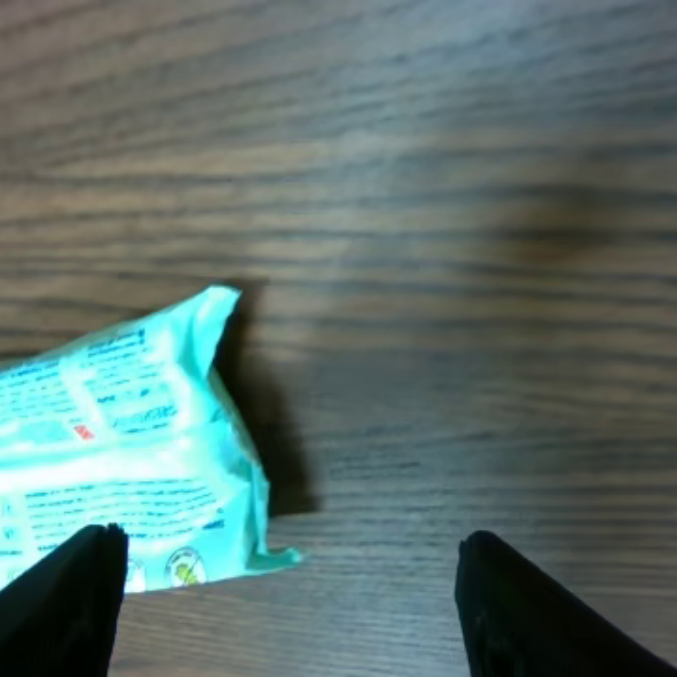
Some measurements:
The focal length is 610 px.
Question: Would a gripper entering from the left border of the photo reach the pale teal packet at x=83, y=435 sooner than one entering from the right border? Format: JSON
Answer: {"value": "yes"}

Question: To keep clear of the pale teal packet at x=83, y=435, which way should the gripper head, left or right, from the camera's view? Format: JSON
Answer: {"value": "right"}

